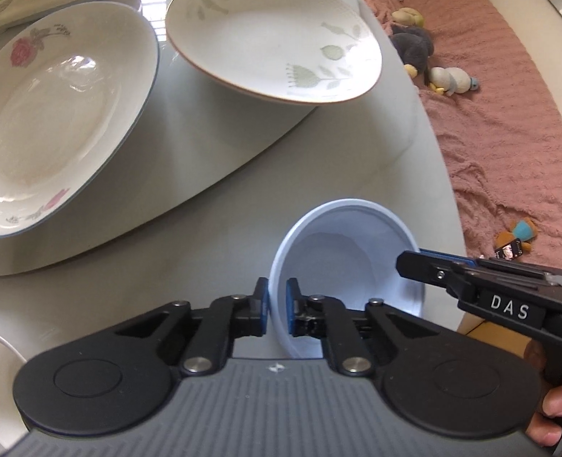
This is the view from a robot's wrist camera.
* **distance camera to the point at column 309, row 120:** 22.5 cm.
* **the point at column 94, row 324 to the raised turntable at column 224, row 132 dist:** 16.4 cm.
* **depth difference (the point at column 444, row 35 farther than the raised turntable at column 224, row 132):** 75.6 cm.
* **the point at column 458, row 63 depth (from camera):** 92.5 cm.
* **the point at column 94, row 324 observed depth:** 14.9 cm.
